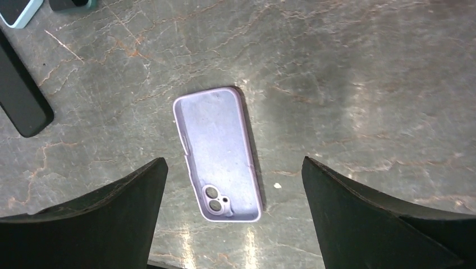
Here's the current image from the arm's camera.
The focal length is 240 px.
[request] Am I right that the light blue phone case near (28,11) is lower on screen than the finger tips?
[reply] No.
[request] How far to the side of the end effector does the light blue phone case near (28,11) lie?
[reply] To line the gripper up with the light blue phone case near (28,11), it needs to move 24.8 centimeters left.
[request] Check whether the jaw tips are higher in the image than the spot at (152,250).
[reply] Yes.
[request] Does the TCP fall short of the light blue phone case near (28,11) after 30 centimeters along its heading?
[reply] No.
